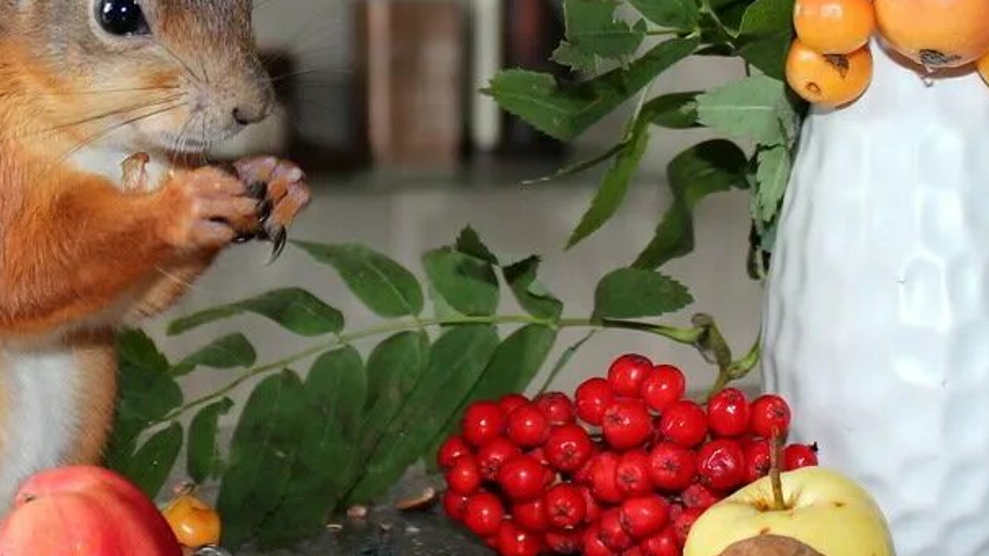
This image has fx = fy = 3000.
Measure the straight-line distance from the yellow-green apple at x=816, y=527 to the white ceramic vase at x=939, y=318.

0.072 m.

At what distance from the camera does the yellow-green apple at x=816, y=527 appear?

0.618 m.

